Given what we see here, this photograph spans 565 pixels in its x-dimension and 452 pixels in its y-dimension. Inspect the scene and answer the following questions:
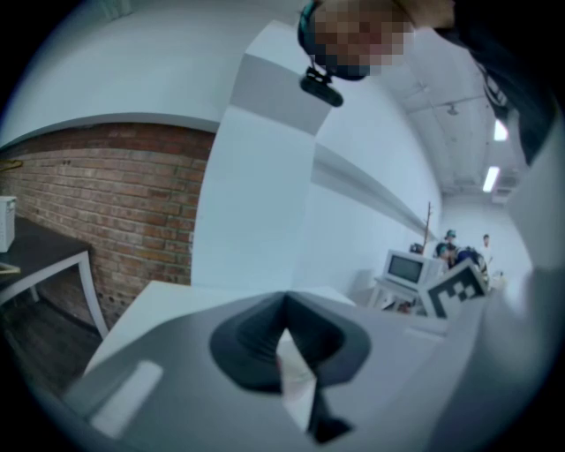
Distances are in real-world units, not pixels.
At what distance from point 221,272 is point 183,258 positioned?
10.58 inches

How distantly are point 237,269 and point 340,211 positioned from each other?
0.74 meters

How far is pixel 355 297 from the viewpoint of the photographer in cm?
109.2

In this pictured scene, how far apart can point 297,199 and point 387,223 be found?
120.7cm

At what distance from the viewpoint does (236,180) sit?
1.424 ft

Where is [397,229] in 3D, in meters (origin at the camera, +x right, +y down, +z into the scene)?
(1.367, 0.053, 1.305)

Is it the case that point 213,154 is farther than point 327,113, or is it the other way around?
point 327,113

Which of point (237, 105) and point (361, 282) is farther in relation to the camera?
point (361, 282)

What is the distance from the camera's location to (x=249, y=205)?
1.507 ft

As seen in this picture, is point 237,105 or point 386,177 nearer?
point 237,105

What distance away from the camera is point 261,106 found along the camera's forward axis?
0.41 metres

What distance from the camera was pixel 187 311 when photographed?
29.0 cm

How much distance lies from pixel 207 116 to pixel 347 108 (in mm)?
824

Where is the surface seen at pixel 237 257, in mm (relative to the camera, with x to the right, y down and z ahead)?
(-169, 119, 460)

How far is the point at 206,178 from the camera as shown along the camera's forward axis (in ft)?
1.31

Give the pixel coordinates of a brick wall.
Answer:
[107, 204]

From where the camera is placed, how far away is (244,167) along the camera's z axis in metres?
0.44

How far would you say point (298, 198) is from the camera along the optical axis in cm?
52.9
